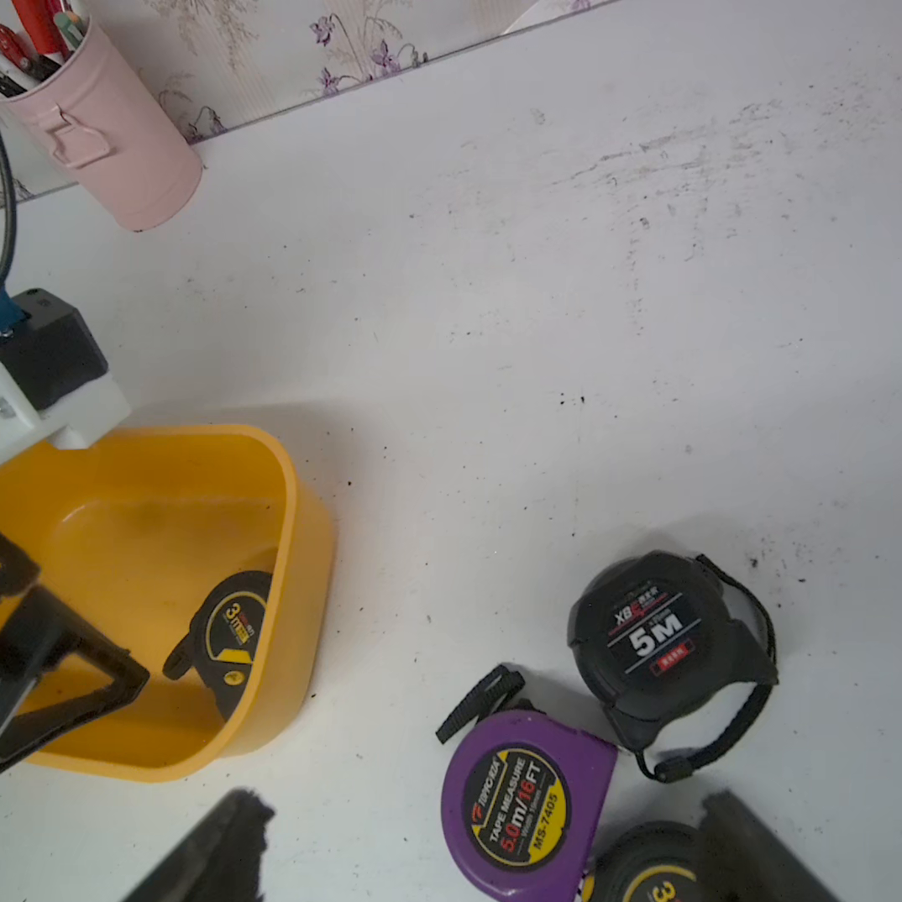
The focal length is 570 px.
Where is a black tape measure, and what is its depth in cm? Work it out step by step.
Pixel: (661, 645)
Edges: (625, 561), (733, 743)
Size in the image = √((733 - 625)² + (743 - 561)²) = 212 px
Real size ≈ 9.0 cm
Distance from the camera = focal length × real size / size in the image = 570 × 9.0 / 212 = 24.2 cm
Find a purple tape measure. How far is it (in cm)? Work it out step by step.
Pixel: (527, 774)
Edges: (436, 733), (591, 852)
Size in the image = √((591 - 436)² + (852 - 733)²) = 195 px
Real size ≈ 8.7 cm
Distance from the camera = focal length × real size / size in the image = 570 × 8.7 / 195 = 25.4 cm
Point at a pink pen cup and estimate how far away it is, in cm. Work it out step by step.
Pixel: (102, 128)
Edges: (63, 169), (155, 100)
Size in the image = √((155 - 63)² + (169 - 100)²) = 115 px
Real size ≈ 8.7 cm
Distance from the camera = focal length × real size / size in the image = 570 × 8.7 / 115 = 43.1 cm
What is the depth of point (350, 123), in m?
0.472
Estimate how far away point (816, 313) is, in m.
0.309
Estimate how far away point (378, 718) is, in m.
0.294
